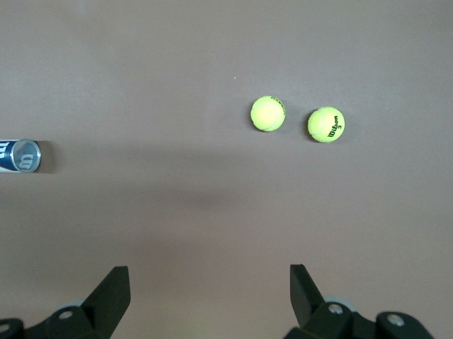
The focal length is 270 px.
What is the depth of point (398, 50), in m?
0.53
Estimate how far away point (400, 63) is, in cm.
53.3
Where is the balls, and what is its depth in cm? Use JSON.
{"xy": [268, 114], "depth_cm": 51.3}
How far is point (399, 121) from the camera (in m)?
0.55
